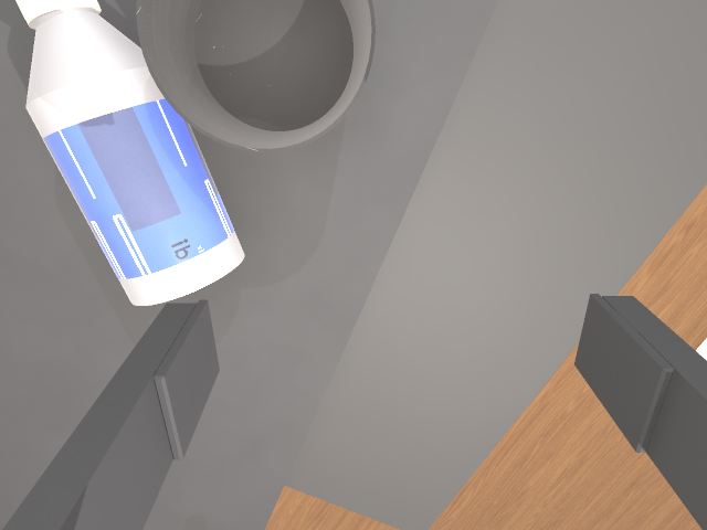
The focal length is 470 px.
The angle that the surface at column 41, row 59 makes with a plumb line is 50°.
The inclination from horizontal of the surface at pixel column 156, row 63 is 89°.
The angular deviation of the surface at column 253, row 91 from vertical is 90°.
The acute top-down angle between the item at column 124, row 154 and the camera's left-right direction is 73°.
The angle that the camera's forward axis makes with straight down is 20°.
